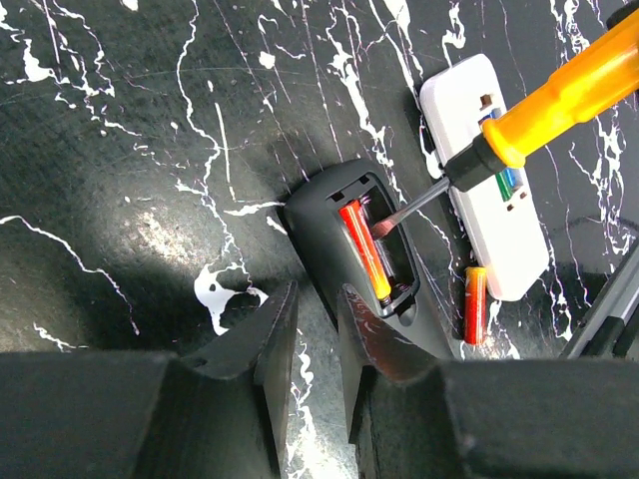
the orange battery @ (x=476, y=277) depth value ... 211 mm
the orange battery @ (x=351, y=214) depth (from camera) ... 152 mm
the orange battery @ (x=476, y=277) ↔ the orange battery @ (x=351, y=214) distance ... 98 mm
